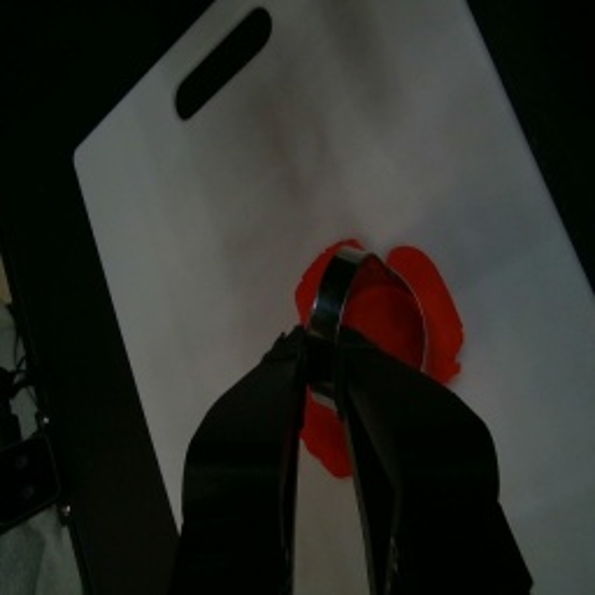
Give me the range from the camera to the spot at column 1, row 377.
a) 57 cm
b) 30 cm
b)
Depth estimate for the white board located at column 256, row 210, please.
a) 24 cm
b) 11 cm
a)
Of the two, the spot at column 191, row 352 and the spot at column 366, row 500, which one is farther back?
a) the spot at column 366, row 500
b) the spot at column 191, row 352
b)
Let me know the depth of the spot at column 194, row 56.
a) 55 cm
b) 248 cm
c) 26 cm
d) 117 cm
c)
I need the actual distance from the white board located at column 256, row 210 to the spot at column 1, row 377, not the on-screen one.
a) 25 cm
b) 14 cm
a)
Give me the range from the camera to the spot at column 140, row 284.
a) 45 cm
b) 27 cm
b)
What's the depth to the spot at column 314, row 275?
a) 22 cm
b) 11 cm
a)
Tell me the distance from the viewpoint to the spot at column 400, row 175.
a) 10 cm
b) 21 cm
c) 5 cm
b)
